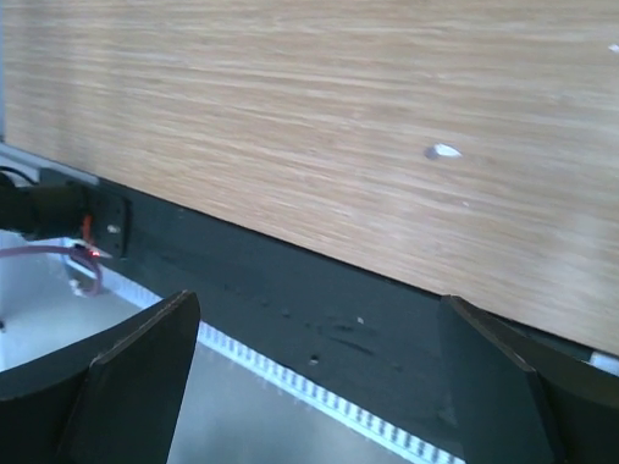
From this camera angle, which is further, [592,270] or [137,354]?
[592,270]

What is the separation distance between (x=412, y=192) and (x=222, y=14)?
0.23m

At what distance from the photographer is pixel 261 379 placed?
1.420 ft

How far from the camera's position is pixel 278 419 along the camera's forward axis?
42.6cm

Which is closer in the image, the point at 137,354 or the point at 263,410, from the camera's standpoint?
the point at 137,354

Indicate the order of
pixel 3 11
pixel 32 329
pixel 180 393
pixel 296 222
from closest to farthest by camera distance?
1. pixel 180 393
2. pixel 296 222
3. pixel 3 11
4. pixel 32 329

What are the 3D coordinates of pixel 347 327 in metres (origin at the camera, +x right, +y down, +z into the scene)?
(0.029, 0.074, 0.366)

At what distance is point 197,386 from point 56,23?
17.90 inches

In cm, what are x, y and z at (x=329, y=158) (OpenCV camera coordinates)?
(1.5, -5.5, 35.9)

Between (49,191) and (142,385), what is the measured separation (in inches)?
20.06

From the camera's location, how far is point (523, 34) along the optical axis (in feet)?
0.87

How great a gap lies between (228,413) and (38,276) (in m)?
0.39

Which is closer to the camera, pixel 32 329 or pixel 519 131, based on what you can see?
pixel 519 131

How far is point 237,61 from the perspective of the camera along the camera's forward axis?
1.327 ft

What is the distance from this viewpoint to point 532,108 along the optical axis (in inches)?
10.54

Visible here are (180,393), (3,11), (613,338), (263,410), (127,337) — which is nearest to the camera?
(127,337)

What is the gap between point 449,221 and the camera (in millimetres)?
307

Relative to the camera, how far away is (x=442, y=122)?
0.990 feet

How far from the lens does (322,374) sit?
0.39 m

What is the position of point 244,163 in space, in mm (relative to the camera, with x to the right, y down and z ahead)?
(-55, -59, 415)

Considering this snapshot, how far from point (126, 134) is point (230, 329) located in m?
0.24

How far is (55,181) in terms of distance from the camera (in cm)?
61.5

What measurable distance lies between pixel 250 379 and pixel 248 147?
0.21 metres
